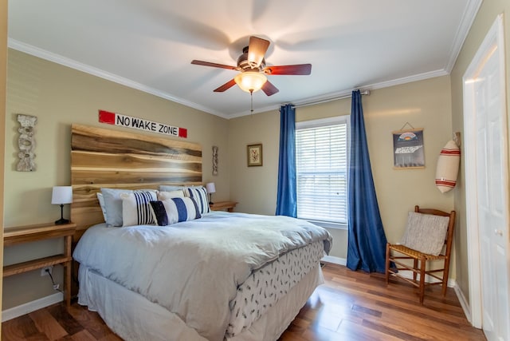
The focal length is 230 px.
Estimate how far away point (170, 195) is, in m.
2.934
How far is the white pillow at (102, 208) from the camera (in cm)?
260.7
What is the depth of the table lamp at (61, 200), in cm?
231.4
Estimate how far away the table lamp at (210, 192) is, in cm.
397.6
